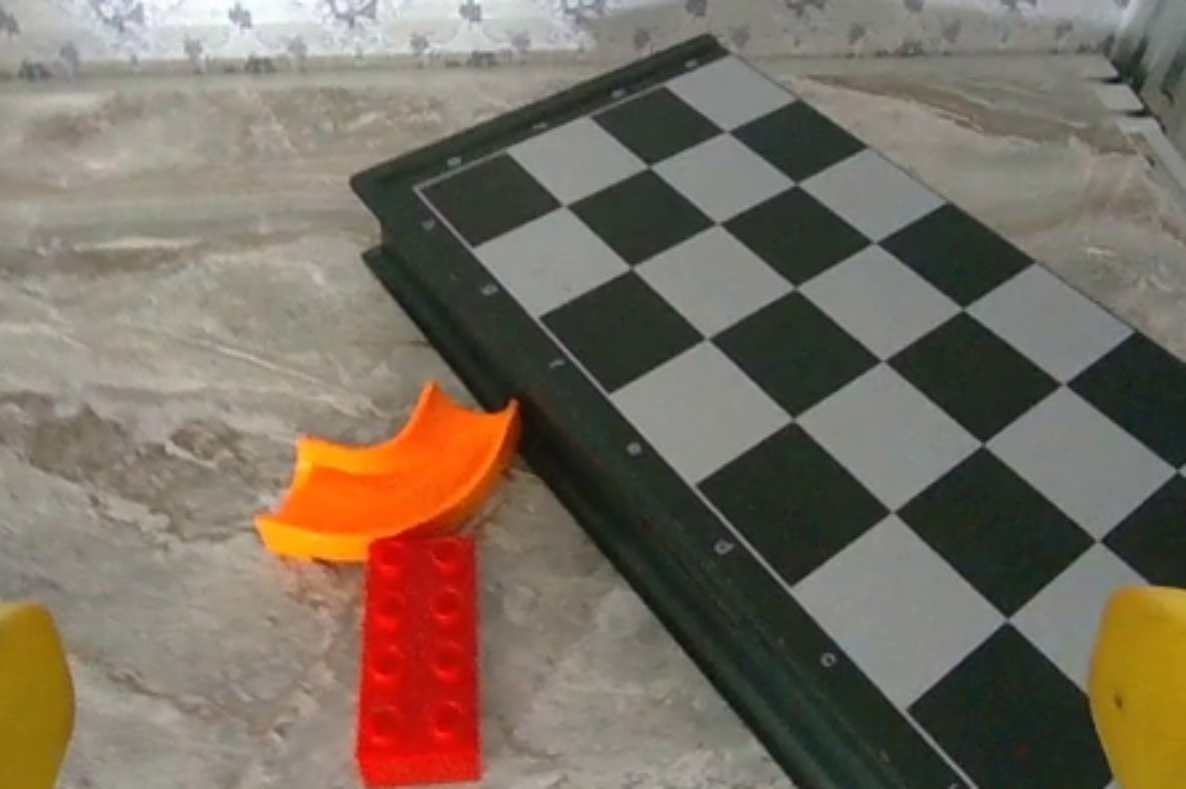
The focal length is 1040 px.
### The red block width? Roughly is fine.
approximately 3cm

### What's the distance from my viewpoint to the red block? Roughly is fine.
approximately 27cm

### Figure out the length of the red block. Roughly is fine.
approximately 6cm

